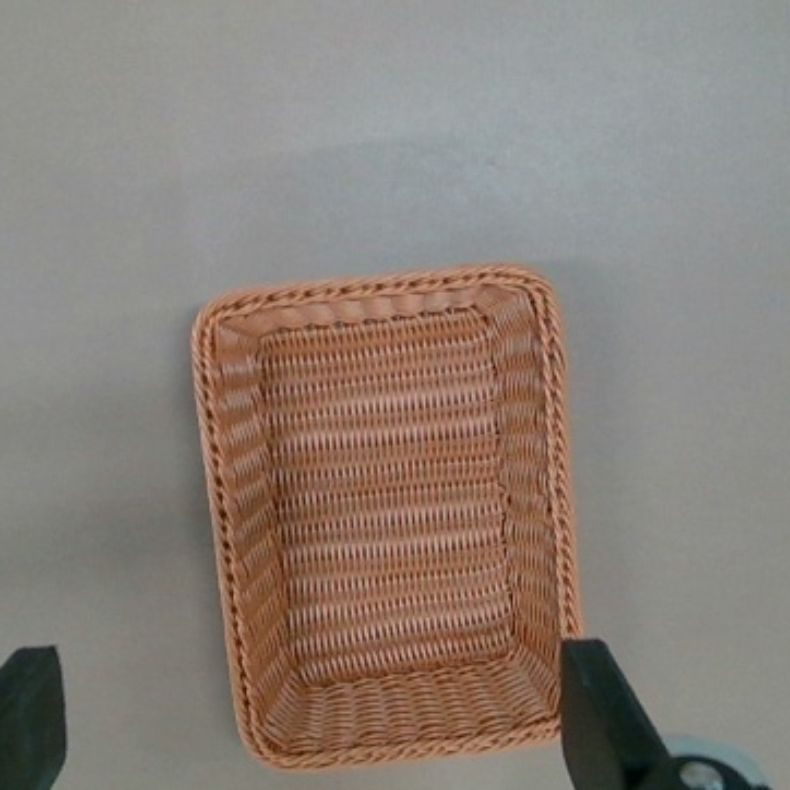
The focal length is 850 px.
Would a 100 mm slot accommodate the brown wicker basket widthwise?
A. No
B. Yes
A.

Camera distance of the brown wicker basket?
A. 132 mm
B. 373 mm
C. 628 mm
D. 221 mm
C.

